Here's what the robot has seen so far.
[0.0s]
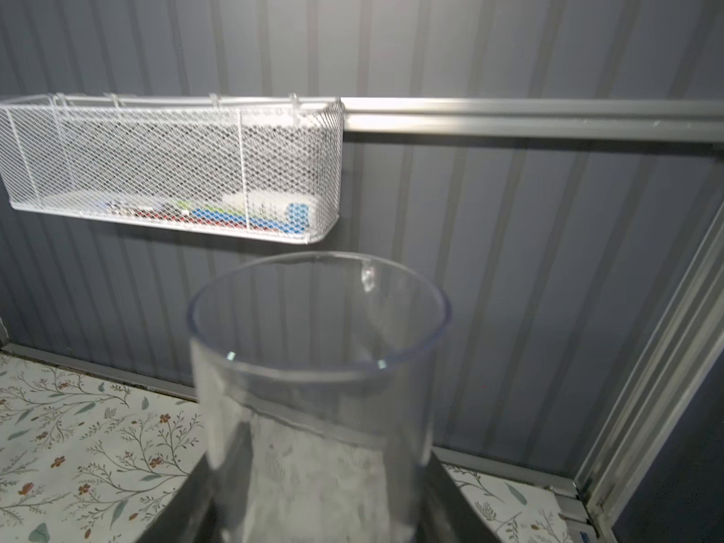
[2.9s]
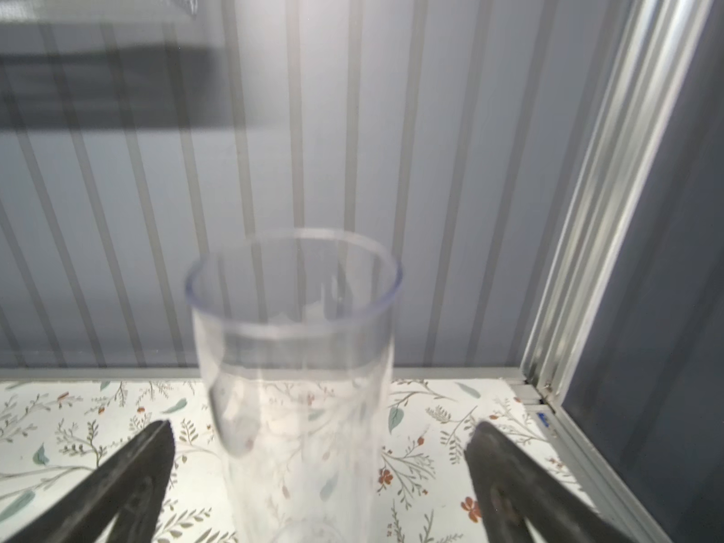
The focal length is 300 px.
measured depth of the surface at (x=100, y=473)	6.4 cm.
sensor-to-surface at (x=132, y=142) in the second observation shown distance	28.1 cm.
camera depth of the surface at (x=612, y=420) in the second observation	36.1 cm.
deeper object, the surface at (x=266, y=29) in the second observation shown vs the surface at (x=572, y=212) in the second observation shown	The surface at (x=572, y=212) in the second observation shown.
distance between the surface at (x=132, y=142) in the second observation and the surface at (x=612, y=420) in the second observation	56.9 cm.
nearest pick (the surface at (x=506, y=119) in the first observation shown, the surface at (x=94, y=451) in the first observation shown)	The surface at (x=506, y=119) in the first observation shown.
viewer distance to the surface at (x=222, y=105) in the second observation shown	27.9 cm.
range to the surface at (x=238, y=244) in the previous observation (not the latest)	43.4 cm.
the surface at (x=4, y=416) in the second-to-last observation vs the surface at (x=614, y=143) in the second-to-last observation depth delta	12.0 cm.
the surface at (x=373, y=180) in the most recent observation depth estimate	32.8 cm.
